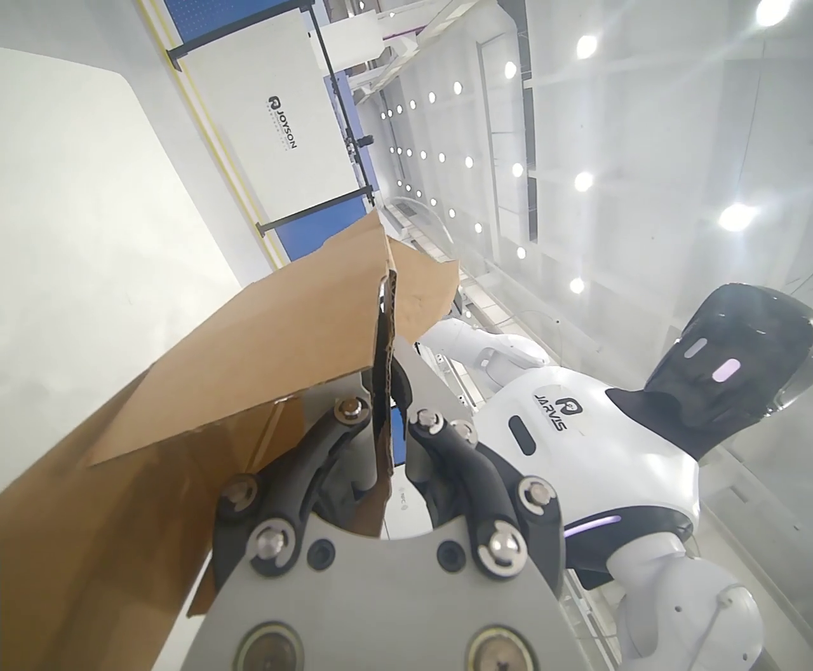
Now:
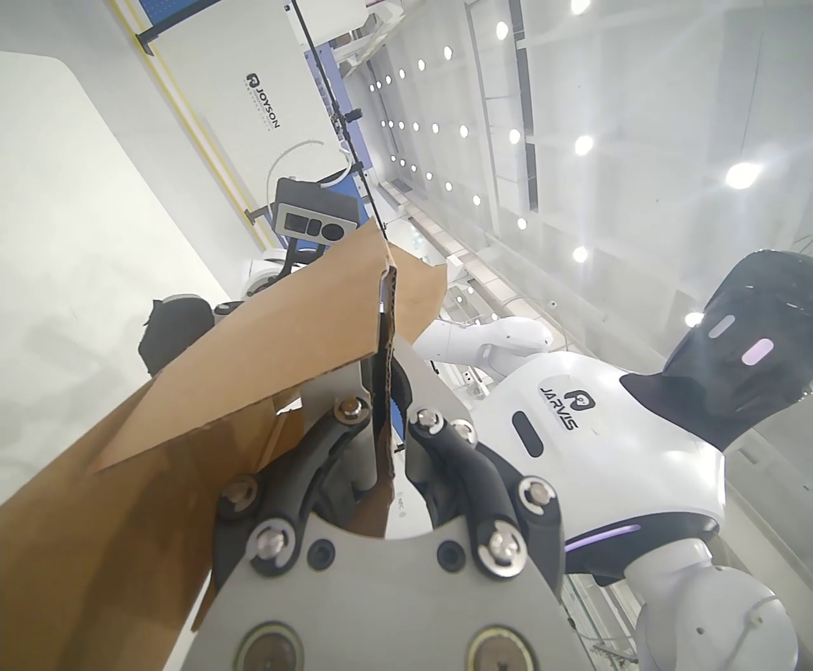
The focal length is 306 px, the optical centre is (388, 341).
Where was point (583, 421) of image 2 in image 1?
[571, 424]
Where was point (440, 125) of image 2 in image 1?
[446, 155]
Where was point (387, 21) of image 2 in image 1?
[401, 55]
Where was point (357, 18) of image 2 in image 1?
[374, 50]
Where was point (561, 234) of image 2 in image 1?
[559, 265]
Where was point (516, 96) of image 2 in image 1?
[520, 133]
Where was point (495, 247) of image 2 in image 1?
[494, 274]
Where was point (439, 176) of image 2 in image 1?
[443, 203]
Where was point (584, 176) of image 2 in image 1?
[583, 211]
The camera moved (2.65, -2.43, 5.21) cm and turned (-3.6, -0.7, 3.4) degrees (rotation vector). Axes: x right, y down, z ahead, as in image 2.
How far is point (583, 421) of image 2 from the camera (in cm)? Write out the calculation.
Match in image 1: (571, 424)
Lens distortion: small
Without the rotation = (571, 424) rotated by (3.6, 0.7, -3.4) degrees = (578, 393)
Parallax in y = 393 - 421 = -28 px
Pixels from centre = 393 - 341 = 52 px
Depth = (focal length * move down - pixels from centre * move ahead) / parallax = (306 * (-2.43) - 52 * 5.21) / (-28) = (-743.58 - 270.92) / (-28) = -1014.5 / (-28) = 36.2 cm
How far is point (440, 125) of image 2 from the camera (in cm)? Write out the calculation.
Match in image 1: (446, 155)
Lens distortion: small
Without the rotation = (446, 155) rotated by (3.6, 0.7, -3.4) degrees = (440, 124)
Parallax in y = 124 - 125 = -1 px, too small to triangulate
Depth ~ 631.7 cm
